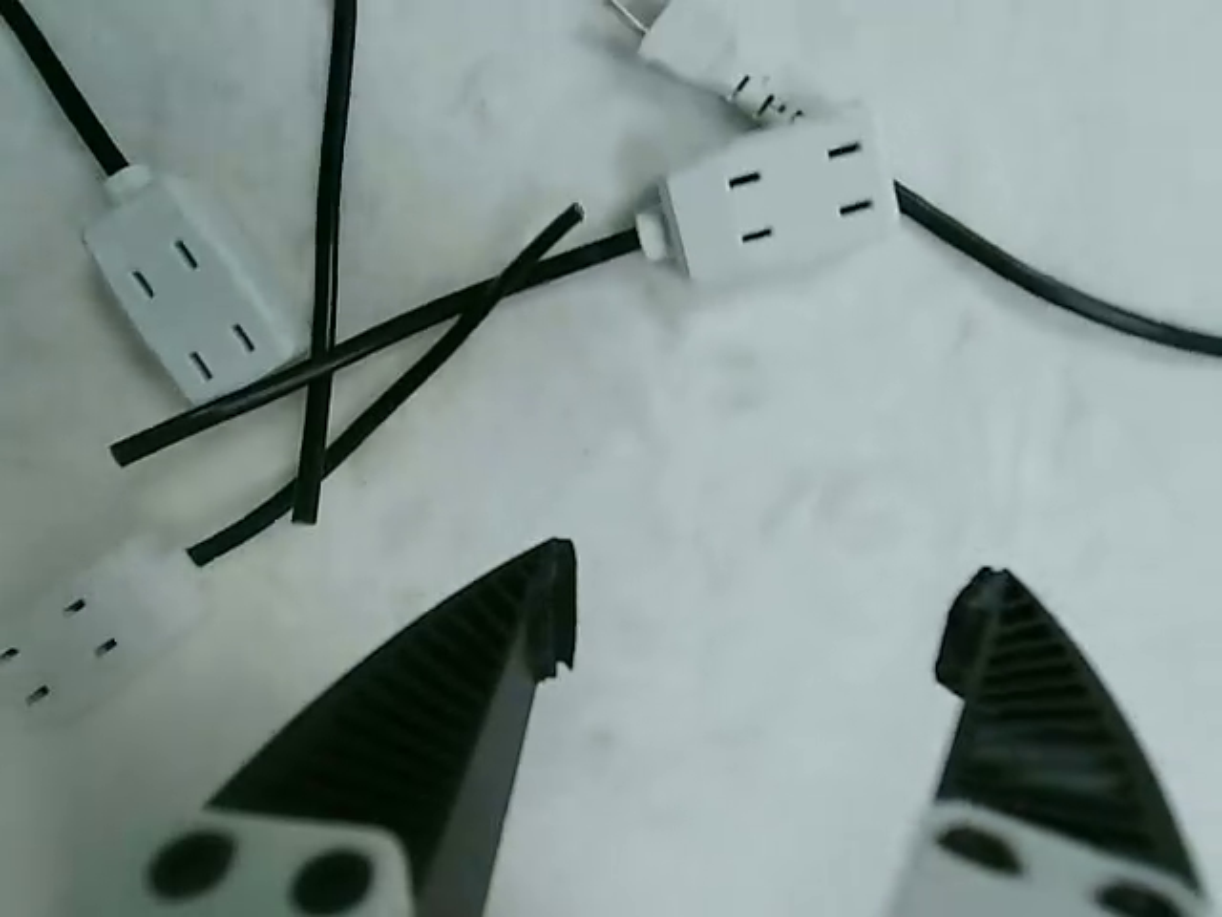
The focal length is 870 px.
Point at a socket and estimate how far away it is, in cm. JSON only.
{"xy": [783, 191], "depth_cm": 18.5}
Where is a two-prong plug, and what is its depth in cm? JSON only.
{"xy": [711, 46], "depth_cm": 19.3}
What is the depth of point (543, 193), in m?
0.211
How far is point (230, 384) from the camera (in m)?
0.198
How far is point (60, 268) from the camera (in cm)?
22.6
